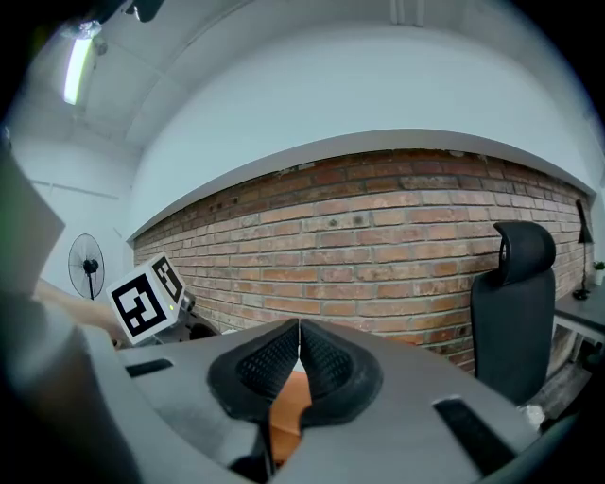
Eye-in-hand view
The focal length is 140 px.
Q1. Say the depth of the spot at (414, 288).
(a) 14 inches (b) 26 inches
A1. a

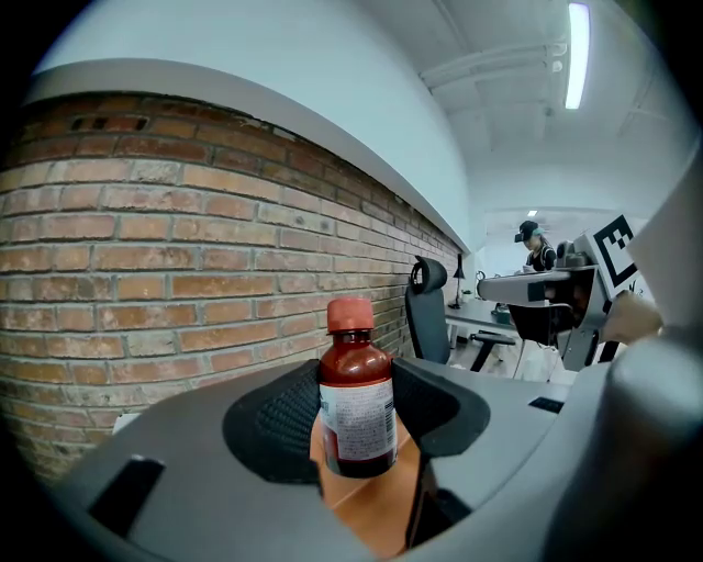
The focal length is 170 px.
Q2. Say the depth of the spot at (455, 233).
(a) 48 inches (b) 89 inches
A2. a

